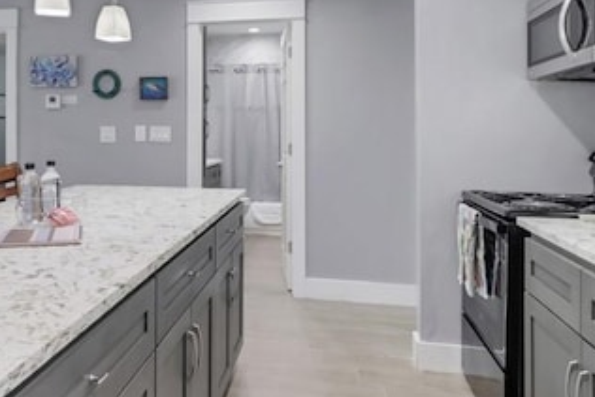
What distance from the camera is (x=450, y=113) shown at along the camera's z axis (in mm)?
2948

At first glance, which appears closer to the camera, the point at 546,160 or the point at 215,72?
the point at 546,160

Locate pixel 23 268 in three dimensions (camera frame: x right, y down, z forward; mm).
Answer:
(-630, 162, 1159)

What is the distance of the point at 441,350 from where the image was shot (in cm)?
307

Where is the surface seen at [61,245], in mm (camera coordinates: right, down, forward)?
(-645, 129, 1386)

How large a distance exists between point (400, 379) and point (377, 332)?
640mm

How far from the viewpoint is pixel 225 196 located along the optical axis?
99.1 inches

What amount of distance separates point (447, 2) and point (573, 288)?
1699mm

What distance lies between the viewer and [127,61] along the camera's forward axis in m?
4.09

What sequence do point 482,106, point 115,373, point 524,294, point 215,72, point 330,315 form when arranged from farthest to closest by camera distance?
point 215,72, point 330,315, point 482,106, point 524,294, point 115,373

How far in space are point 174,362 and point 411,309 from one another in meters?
2.77

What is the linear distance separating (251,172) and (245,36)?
1.72 meters

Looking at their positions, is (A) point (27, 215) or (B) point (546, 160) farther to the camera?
(B) point (546, 160)

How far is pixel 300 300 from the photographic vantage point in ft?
13.4

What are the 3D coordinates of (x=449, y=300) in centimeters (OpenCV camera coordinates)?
(76, 51, 306)

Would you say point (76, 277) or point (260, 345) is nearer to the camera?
point (76, 277)

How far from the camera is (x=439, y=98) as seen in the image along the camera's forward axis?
116 inches

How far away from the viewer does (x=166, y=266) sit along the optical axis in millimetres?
1443

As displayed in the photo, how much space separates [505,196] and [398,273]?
5.02ft

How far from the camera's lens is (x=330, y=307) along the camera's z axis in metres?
3.96

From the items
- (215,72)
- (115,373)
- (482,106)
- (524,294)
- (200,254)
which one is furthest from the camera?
(215,72)

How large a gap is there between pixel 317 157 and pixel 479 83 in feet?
4.71

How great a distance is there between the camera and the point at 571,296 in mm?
1783
